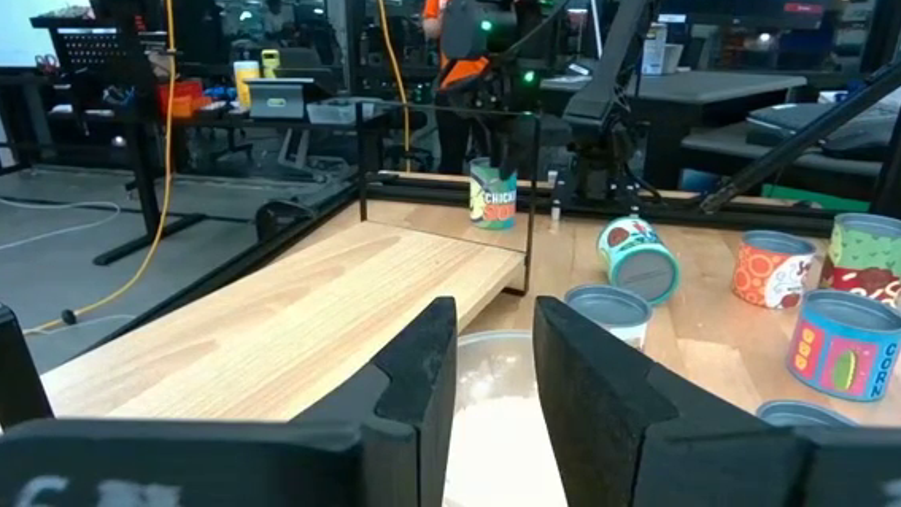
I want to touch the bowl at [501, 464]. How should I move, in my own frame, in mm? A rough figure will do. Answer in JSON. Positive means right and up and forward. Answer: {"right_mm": 22, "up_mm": -174, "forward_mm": 134}
